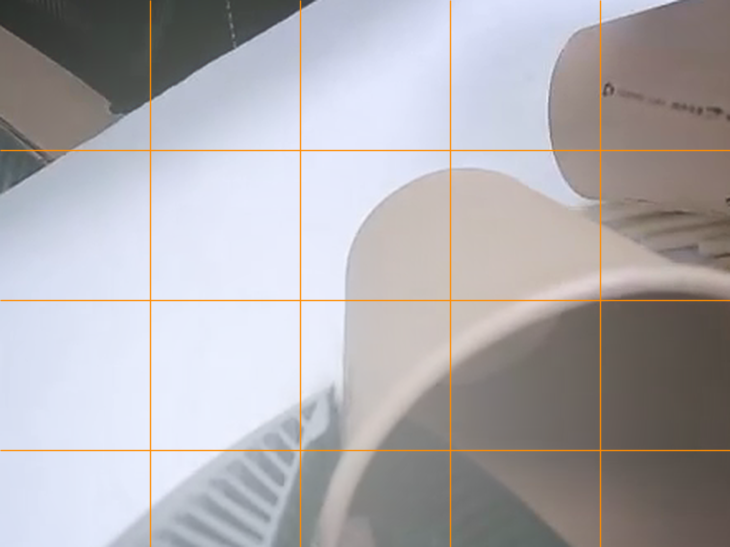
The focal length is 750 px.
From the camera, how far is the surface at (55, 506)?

25 centimetres

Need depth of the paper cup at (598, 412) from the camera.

16 centimetres

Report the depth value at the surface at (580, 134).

18 centimetres

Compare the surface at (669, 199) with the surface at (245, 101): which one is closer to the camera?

the surface at (669, 199)

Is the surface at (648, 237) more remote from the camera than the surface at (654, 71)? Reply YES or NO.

YES

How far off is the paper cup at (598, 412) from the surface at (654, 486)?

2 centimetres

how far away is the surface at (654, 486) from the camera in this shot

14 centimetres

